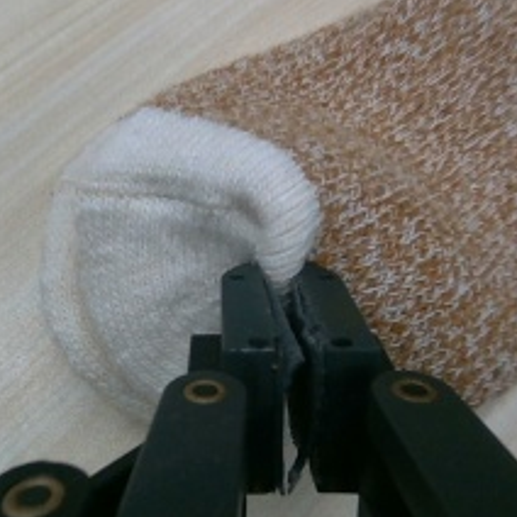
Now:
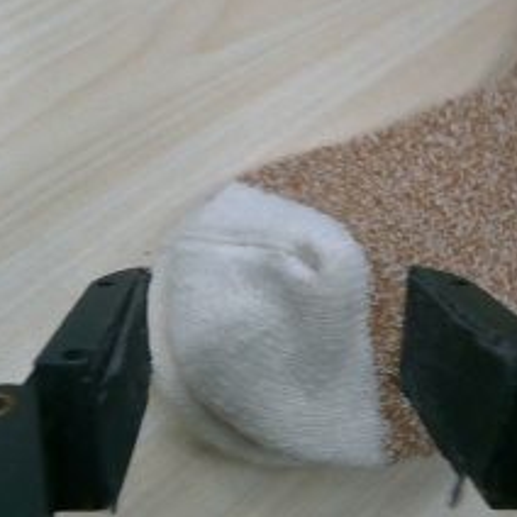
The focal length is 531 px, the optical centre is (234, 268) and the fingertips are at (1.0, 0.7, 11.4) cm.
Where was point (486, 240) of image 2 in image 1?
[464, 174]
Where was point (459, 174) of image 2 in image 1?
[425, 95]
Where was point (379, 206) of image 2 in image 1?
[332, 134]
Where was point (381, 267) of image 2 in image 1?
[336, 213]
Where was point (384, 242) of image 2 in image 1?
[344, 173]
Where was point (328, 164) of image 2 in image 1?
[263, 91]
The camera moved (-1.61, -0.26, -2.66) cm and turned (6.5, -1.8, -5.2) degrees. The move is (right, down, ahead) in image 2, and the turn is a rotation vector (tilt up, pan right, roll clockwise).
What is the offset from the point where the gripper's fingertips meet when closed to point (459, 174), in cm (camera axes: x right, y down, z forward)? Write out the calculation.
In image 1: (425, 95)
Lens distortion: small
Without the rotation = (425, 95) rotated by (-6.5, 1.8, 5.2) degrees = (450, 176)
Disparity in x = 450 - 459 = -9 px, too small to triangulate
Depth by eye ≈ 17.6 cm
Right of the camera = (x - centre x) · depth / focal length = (459 - 234) · 17.6 / 531 = 7.5 cm
Down from the camera = (y - centre y) · depth / focal length = (174 - 268) · 17.6 / 531 = -3.1 cm
Offset = (right, down, depth) - fingertips = (7.5, -3.1, 17.6) - (1.0, 0.7, 11.4) = (6.5, -3.8, 6.2) cm
Between the fingers? no
